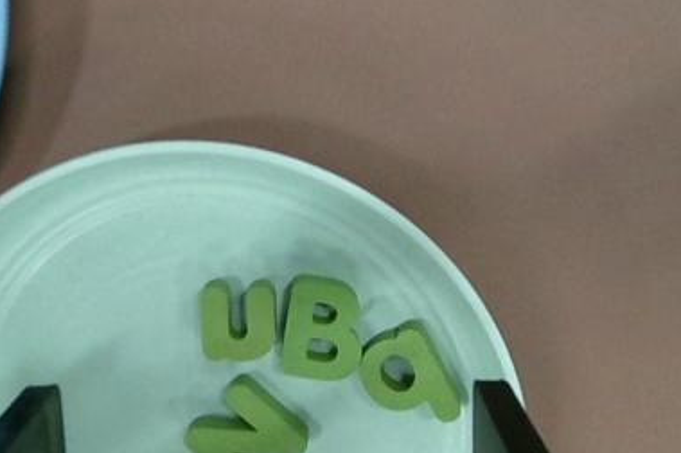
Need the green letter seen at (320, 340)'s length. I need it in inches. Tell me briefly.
It comes to about 1.3 inches.
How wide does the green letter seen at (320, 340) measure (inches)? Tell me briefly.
0.8 inches wide.
